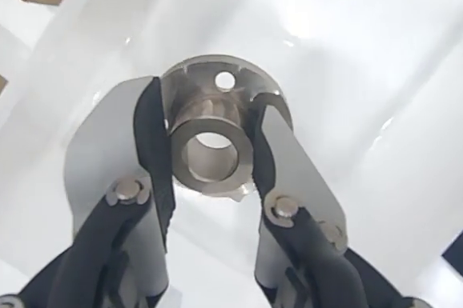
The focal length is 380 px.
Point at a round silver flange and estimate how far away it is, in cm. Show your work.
Pixel: (207, 94)
Endpoints: (219, 55), (239, 197)
Apparent size = √((239 − 219)² + (197 − 55)²) = 143 px
Real size ≈ 5.1 cm
Depth = focal length × real size / apparent size = 380 × 5.1 / 143 = 13.6 cm
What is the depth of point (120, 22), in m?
0.234
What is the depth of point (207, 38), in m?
0.245
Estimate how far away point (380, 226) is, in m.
0.265
